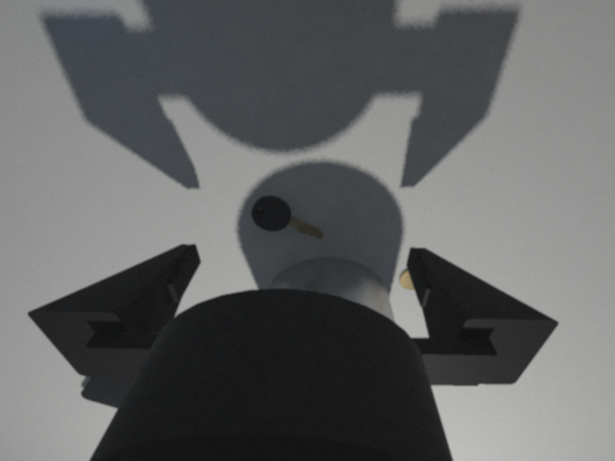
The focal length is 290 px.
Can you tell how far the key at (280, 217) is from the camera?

16.8 cm.

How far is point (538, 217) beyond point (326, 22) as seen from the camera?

4.7 cm.

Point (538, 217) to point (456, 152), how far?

7.1 cm.

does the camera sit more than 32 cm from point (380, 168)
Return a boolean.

False

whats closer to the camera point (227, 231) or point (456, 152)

Point (456, 152).

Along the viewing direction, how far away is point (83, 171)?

16.0 cm.

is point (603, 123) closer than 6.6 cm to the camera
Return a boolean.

False

